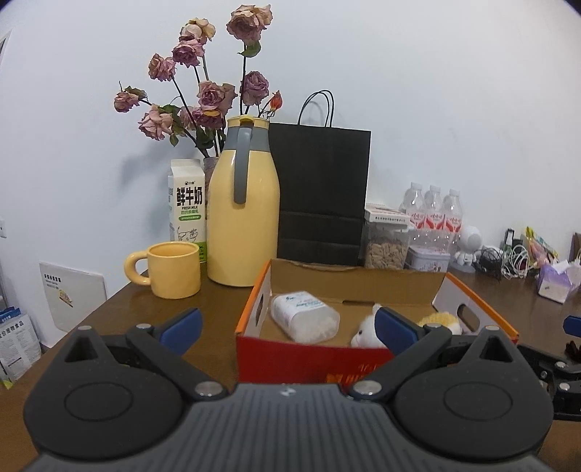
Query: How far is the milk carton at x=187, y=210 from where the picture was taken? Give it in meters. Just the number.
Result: 0.551
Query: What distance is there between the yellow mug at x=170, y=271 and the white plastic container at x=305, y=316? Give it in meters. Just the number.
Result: 0.230
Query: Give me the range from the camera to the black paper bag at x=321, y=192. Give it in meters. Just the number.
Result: 0.592
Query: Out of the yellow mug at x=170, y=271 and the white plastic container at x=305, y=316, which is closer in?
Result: white plastic container
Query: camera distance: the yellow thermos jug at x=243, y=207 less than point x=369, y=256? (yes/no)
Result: yes
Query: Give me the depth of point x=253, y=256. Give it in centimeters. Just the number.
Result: 48.4
